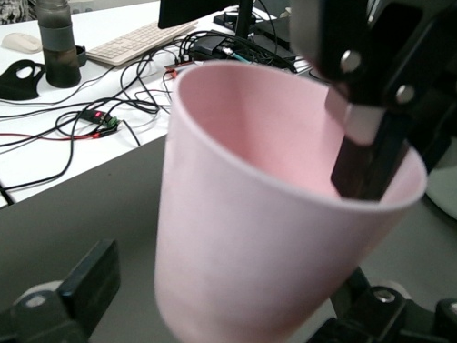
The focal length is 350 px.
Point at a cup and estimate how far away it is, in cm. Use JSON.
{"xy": [252, 226], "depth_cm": 9.3}
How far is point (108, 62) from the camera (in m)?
0.972
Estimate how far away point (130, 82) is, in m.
0.927
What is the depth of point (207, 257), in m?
0.106
